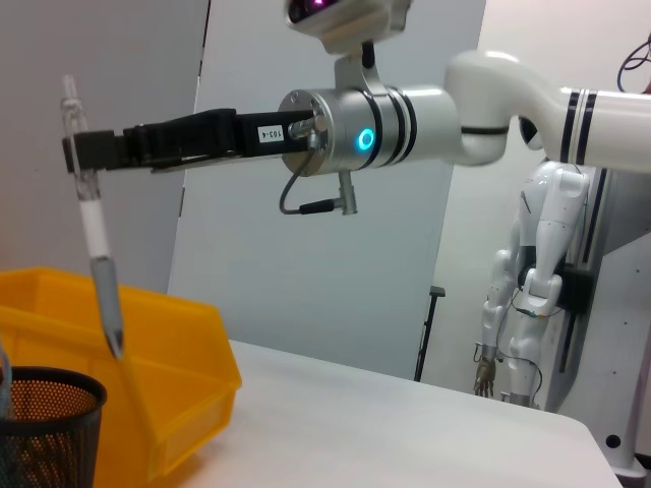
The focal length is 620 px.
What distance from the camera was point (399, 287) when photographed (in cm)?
94.5

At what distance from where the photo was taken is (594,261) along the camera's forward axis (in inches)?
75.84

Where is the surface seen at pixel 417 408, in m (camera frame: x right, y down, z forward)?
(0.115, 0.190, 0.727)

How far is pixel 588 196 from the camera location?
1.983 m

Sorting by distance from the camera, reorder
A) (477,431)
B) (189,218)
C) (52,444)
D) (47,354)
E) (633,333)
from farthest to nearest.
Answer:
1. (633,333)
2. (189,218)
3. (477,431)
4. (47,354)
5. (52,444)

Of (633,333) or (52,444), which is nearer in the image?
(52,444)

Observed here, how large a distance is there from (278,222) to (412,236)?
204 millimetres

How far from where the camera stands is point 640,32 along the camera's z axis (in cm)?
253.6

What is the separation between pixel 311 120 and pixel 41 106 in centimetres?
29.7

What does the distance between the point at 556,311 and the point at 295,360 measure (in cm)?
134.7

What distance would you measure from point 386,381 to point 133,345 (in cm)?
37.0

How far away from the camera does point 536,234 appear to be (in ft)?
6.259

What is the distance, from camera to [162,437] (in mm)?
415

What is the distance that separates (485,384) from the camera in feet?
7.827

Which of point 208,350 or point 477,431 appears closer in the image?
point 208,350

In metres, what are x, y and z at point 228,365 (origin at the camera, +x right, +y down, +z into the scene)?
(-0.079, 0.104, 0.538)

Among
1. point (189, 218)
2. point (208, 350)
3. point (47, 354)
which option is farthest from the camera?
point (189, 218)

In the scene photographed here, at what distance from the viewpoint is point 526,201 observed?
2008 mm

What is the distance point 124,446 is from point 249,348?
439 mm

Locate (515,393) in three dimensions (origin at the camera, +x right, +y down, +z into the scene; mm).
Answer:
(587, 443, 1865)

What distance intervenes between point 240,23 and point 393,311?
477mm

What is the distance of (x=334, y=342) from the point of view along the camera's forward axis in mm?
950
